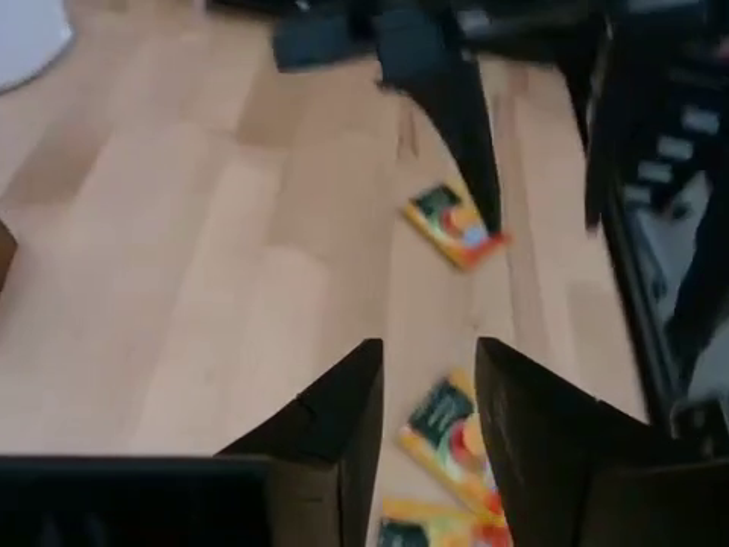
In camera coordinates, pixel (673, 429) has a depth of 0.310 m.
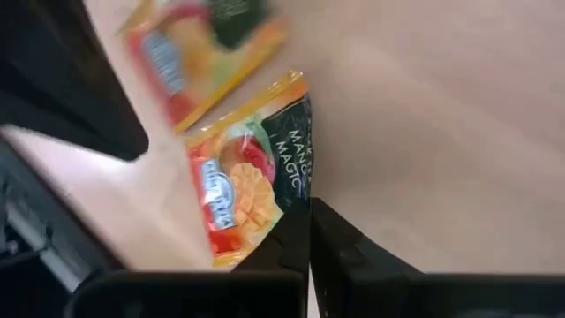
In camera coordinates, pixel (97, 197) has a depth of 0.179 m.
